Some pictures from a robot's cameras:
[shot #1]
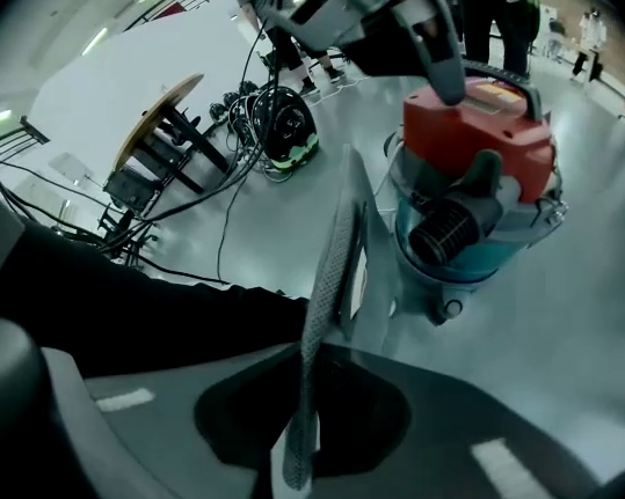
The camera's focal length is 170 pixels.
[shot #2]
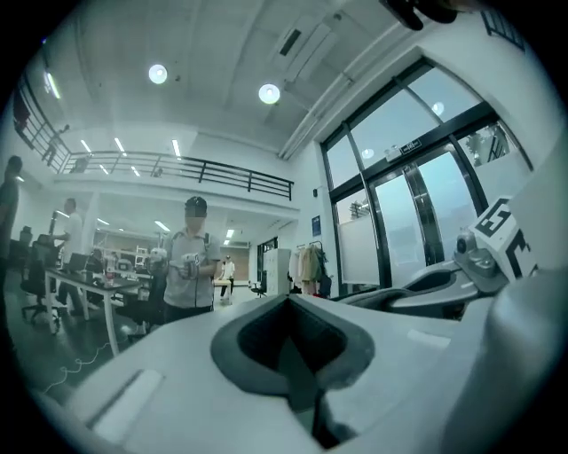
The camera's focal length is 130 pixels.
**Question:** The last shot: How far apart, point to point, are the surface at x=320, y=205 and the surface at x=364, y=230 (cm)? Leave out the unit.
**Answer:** 104.5

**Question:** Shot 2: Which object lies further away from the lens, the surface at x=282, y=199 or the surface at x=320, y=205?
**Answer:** surface at x=282, y=199

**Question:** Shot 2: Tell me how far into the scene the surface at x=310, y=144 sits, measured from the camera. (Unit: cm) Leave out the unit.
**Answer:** 326.3

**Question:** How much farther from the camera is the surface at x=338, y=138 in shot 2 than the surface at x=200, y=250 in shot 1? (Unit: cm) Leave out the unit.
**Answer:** 188.7

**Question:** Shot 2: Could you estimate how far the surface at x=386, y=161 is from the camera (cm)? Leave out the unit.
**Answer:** 171.2

